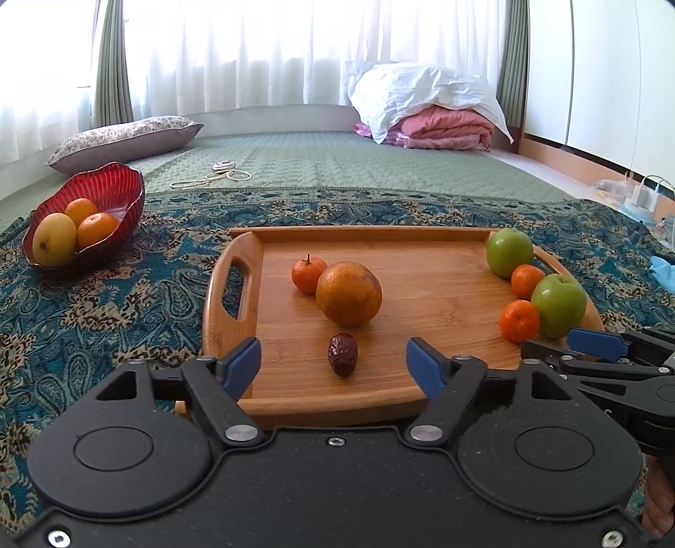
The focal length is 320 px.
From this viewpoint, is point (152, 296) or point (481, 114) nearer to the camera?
point (152, 296)

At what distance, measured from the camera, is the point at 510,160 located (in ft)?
3.91

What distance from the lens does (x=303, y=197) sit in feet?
1.79

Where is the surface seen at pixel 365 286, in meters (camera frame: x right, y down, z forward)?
(0.022, 0.016, 0.232)

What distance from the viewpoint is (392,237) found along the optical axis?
0.40 meters

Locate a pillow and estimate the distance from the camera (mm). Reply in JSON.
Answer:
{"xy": [122, 141], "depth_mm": 949}

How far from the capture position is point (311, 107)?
1491 mm

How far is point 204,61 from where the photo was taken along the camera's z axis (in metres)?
1.26

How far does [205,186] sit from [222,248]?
34.2 cm

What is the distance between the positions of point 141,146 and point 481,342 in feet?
4.25

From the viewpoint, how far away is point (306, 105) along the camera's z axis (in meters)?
1.48

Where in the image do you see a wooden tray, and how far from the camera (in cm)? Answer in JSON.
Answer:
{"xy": [422, 274], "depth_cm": 33.0}

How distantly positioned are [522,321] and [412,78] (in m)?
1.32

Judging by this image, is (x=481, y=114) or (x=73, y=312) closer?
(x=73, y=312)

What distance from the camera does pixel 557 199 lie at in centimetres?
71.3

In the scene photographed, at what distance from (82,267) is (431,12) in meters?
1.88

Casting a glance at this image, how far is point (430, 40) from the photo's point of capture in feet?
4.38

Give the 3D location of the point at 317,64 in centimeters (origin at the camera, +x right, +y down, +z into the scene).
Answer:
(-9.1, -101.9, 136.2)

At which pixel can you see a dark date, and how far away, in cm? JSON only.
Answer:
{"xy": [343, 353], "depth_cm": 20.2}

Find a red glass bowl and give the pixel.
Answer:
(106, 198)

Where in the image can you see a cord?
[220,175]

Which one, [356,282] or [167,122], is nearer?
[356,282]

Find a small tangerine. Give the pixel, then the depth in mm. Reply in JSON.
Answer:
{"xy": [308, 273], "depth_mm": 277}
